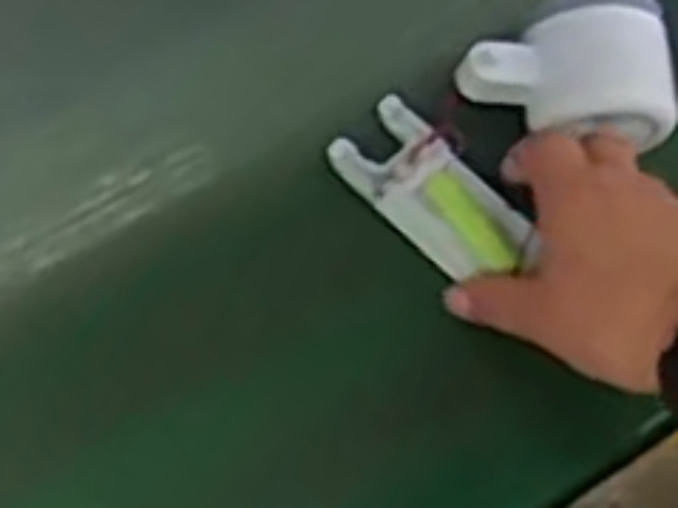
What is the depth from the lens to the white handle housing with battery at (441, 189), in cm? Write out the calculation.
Edge pixels: (376, 113), (525, 258)
Real size across the view ≈ 8.4 cm
Size in pixels = √((525 − 376)² + (258 − 113)²) = 208 px
Focal length ≈ 1600 px
Distance = focal length × real size / size in pixels = 1600 × 8.4 / 208 = 64.6 cm
